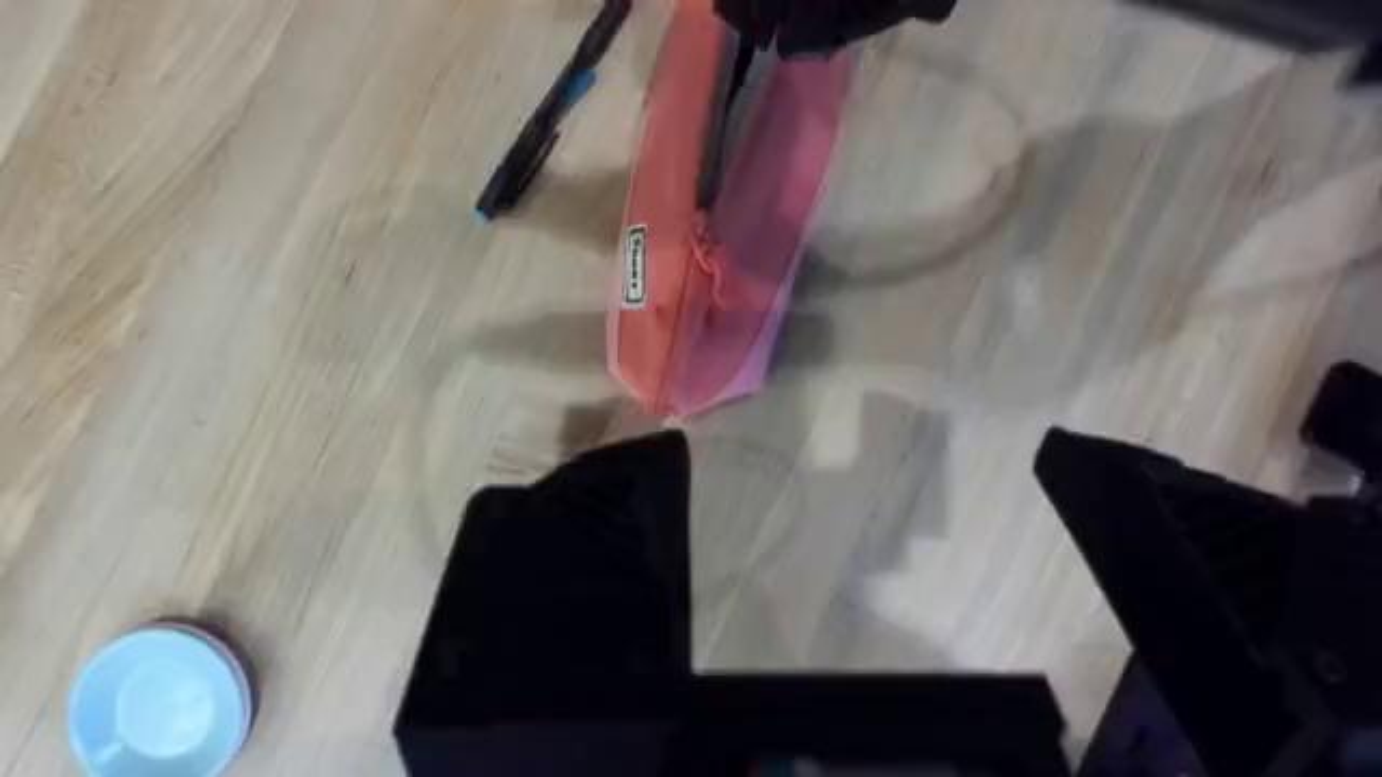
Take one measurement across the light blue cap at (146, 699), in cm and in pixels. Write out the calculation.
True size ≈ 8.2 cm
Endpoints: (70, 699), (253, 699)
Size in the image = 253 − 70 = 183 px
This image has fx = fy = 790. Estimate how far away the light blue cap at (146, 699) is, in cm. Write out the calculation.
Depth = focal length × true size / size in the image = 790 × 8.2 / 183 = 35.4 cm
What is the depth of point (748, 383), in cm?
37.3
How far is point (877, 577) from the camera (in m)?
0.39
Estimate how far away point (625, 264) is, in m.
0.36
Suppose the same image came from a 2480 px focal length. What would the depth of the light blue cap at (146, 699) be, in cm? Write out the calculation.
Depth = focal length × true size / size in the image = 2480 × 8.2 / 183 = 111.1 cm
